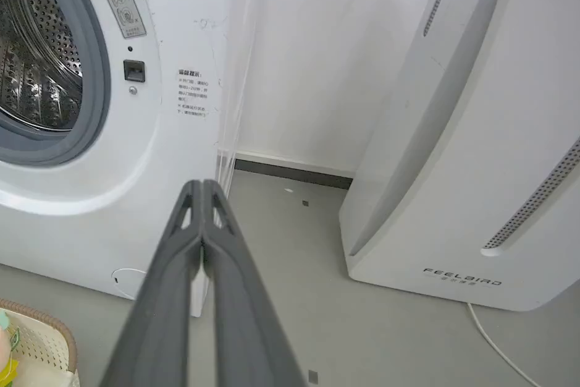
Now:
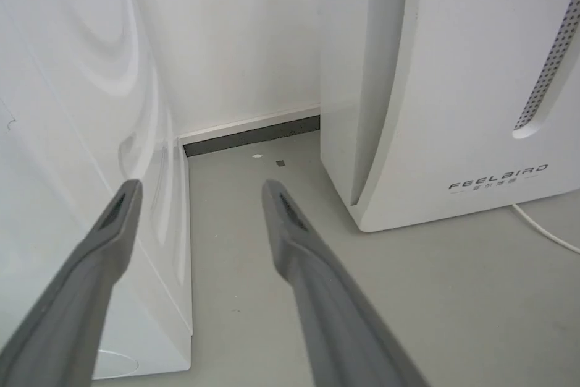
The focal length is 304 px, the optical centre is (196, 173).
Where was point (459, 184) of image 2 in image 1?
[432, 270]
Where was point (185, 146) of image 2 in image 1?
[236, 160]
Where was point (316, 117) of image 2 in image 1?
[348, 179]
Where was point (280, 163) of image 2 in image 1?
[305, 203]
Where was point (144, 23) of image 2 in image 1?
[249, 61]
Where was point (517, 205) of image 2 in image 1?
[471, 305]
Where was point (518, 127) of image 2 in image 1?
[487, 247]
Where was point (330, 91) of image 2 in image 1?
[367, 168]
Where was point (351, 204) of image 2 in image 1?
[349, 254]
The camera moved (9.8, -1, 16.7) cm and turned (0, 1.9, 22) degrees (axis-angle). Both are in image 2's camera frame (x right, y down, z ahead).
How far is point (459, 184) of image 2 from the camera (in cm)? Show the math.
Match in image 1: (432, 270)
Lens distortion: too large to triangulate
Depth by eye ≈ 43.3 cm
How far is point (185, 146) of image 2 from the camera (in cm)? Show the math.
Match in image 1: (236, 160)
Lens distortion: small
Without the rotation = (236, 160) rotated by (0, -1.9, -22) degrees = (218, 148)
Disparity in x = 218 - 185 = 33 px
Pixels from centre = 218 - 196 = 22 px
Depth = (focal length · move right - pixels from centre · move ahead) / disparity = (304 · 9.8 - 22 · 16.7) / 33 = (2979.2 - 367.4) / 33 = 2611.8 / 33 = 79.1 cm
